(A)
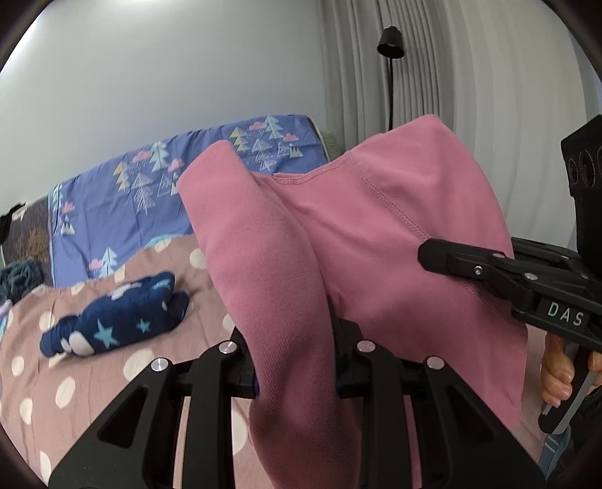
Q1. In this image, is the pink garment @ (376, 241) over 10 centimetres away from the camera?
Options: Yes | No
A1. Yes

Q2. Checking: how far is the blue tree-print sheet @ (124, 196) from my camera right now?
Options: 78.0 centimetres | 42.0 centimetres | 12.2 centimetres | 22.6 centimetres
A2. 78.0 centimetres

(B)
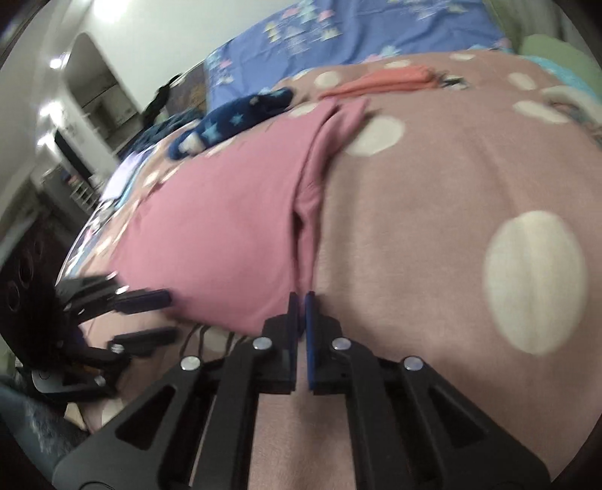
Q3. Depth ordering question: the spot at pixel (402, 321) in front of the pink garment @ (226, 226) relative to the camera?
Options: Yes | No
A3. Yes

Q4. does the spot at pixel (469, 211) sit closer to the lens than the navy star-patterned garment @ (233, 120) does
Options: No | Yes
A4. Yes

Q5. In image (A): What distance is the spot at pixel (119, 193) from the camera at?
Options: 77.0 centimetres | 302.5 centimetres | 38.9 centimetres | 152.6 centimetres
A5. 77.0 centimetres

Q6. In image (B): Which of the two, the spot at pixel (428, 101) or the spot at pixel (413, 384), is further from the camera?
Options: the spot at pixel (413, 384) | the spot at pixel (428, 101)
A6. the spot at pixel (428, 101)

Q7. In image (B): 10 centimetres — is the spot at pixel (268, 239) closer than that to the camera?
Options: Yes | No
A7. No

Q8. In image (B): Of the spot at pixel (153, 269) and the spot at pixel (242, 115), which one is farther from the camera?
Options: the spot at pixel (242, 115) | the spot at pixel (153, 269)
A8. the spot at pixel (242, 115)

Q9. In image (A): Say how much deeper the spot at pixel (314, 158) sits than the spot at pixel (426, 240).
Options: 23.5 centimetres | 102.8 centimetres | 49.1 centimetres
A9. 102.8 centimetres

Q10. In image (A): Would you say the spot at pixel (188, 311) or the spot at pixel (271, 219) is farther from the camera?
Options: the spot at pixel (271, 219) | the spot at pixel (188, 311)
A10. the spot at pixel (188, 311)

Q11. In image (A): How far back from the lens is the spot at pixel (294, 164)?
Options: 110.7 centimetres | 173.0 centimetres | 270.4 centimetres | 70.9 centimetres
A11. 110.7 centimetres

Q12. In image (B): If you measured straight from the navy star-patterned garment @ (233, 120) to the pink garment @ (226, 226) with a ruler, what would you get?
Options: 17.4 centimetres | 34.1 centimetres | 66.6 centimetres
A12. 34.1 centimetres

